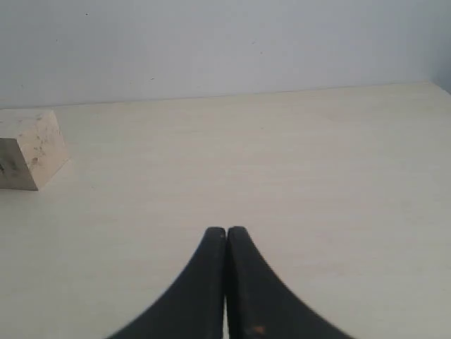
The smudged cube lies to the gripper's left.
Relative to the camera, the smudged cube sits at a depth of 43.4cm.
